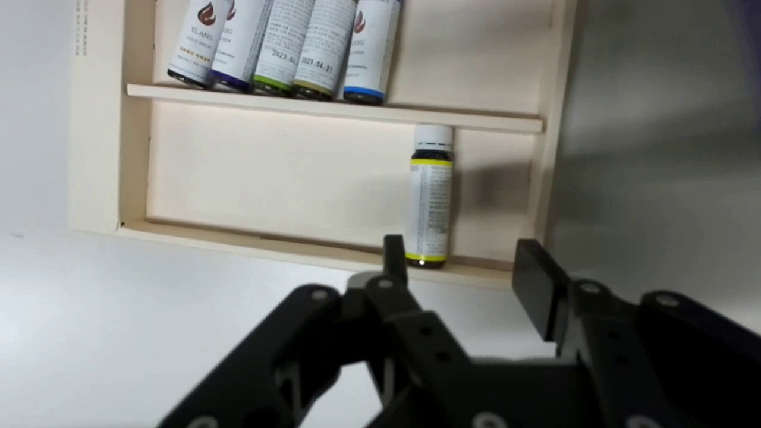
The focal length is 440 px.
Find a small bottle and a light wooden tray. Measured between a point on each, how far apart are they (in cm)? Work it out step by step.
Small bottle: pixel (431, 208), depth ~ 25.2 cm
Light wooden tray: pixel (238, 241), depth ~ 27.1 cm
Offset across the image ~ 11.9 cm
Depth offset = 27.1 - 25.2 = 1.9 cm
Distance = sqrt(offset across the image**2 + depth offset**2) = sqrt(11.9**2 + 1.9**2) = 12.1 cm
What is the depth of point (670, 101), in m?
0.241
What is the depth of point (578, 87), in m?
0.247
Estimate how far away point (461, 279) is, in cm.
24.7
